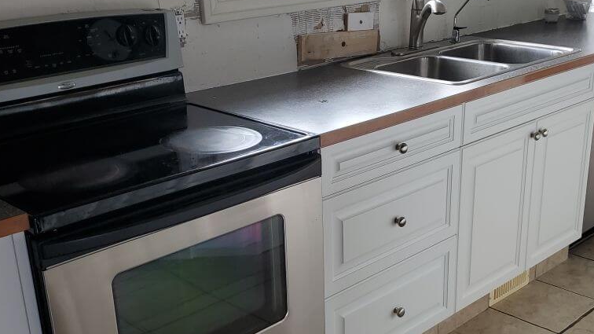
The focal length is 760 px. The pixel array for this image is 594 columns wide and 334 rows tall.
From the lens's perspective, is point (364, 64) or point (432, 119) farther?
point (364, 64)

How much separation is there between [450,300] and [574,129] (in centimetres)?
87

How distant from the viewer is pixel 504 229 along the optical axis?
2.60m

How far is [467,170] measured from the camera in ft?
7.75

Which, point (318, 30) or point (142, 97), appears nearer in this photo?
point (142, 97)

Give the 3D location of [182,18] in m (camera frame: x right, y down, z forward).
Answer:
(-0.32, -0.42, 2.21)

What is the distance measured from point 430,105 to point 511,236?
77 centimetres

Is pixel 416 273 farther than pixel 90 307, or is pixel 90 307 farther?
pixel 416 273

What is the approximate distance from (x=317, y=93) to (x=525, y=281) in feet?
4.13

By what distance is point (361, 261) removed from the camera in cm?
210

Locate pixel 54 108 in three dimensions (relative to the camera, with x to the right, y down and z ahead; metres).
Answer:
(-0.57, -0.14, 1.85)

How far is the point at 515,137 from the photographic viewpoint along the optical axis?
2520 millimetres

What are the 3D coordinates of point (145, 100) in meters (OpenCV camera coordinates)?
(-0.40, -0.17, 2.06)

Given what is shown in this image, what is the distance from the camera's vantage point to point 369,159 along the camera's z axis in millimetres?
2020

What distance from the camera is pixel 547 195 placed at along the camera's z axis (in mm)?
2785

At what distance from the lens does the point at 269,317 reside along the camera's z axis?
185 cm

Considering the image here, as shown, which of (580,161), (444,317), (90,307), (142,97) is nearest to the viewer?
(90,307)

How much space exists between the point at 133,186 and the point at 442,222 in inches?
45.0

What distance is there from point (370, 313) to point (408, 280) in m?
0.18

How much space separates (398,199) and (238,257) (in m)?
0.61

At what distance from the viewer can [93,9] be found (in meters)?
2.02

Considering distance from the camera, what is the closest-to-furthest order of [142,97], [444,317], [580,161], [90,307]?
1. [90,307]
2. [142,97]
3. [444,317]
4. [580,161]

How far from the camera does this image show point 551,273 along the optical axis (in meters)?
3.03
